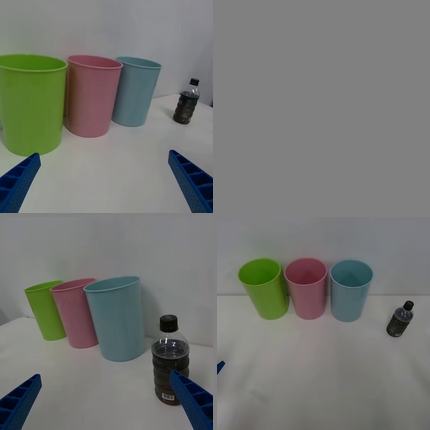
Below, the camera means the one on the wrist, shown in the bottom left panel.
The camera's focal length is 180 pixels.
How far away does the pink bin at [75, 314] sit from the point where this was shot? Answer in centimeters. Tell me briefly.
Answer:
Looking through the camera, the pink bin at [75, 314] is about 56.1 centimeters away.
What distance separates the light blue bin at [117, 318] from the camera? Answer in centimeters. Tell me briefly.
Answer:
From the viewpoint of this photo, the light blue bin at [117, 318] is 45.6 centimeters away.
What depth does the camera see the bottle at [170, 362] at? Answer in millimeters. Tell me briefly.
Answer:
The bottle at [170, 362] is at a depth of 302 millimeters.
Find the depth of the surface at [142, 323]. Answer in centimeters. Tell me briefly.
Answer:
From the lens, the surface at [142, 323] is about 51.3 centimeters away.
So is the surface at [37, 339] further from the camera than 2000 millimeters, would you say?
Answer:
no
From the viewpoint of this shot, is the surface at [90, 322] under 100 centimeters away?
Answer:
yes
